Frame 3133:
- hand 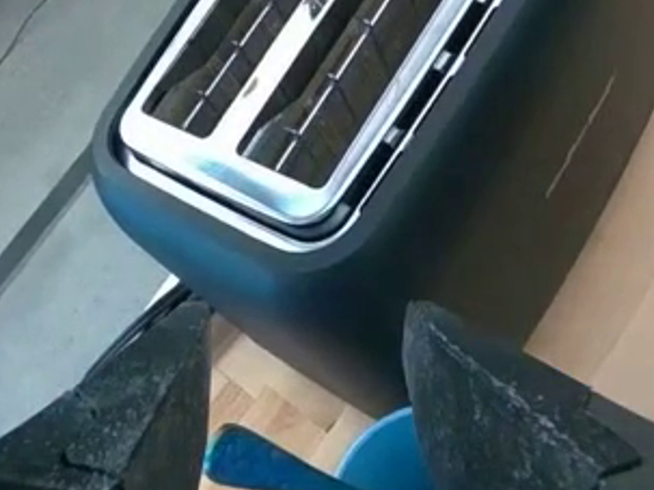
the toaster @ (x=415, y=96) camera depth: 202mm
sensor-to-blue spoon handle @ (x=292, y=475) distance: 222mm
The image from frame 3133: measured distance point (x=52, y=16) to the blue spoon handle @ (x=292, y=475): 2120mm
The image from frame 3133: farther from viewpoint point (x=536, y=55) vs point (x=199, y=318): Point (x=536, y=55)
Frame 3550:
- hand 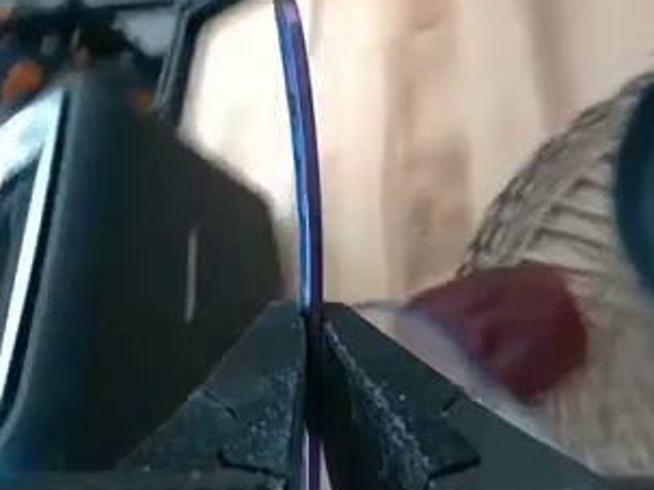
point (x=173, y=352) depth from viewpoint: 330mm
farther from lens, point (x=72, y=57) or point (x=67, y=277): Point (x=72, y=57)
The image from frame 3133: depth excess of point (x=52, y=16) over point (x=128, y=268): 489mm
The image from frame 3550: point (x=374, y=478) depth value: 74mm
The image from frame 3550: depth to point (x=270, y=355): 85mm
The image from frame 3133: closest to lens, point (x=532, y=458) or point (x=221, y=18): Point (x=532, y=458)
